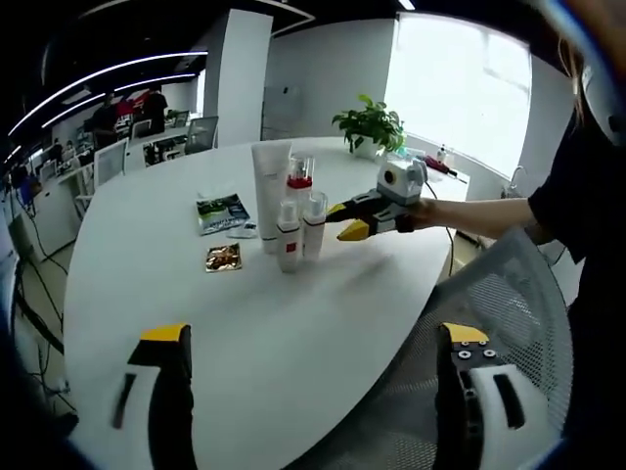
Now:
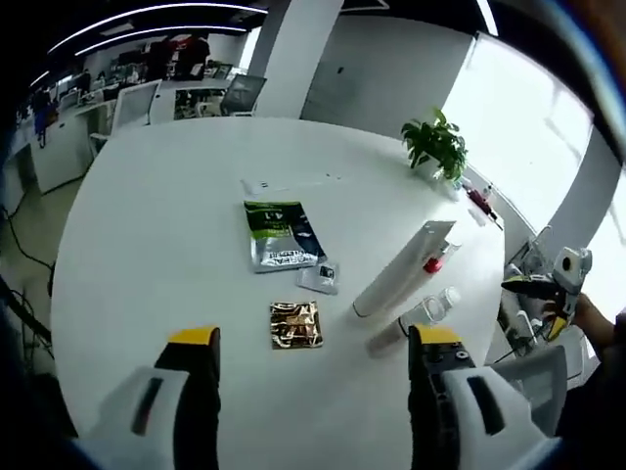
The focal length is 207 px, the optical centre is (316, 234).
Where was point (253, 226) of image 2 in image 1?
[202, 213]
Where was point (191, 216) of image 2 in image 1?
[162, 218]
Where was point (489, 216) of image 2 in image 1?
[448, 175]
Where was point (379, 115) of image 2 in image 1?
[330, 121]
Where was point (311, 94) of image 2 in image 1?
[265, 120]
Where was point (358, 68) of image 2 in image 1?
[301, 83]
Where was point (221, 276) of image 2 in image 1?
[179, 241]
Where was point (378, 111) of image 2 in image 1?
[328, 118]
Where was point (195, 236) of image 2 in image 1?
[164, 226]
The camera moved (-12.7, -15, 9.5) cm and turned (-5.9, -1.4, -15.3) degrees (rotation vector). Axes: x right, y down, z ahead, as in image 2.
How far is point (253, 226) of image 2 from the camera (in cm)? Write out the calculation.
In image 1: (202, 213)
Lens distortion: too large to triangulate
Depth ≈ 33.4 cm
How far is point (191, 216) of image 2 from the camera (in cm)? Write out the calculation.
In image 1: (162, 218)
Lens distortion: too large to triangulate
Depth ≈ 30.9 cm
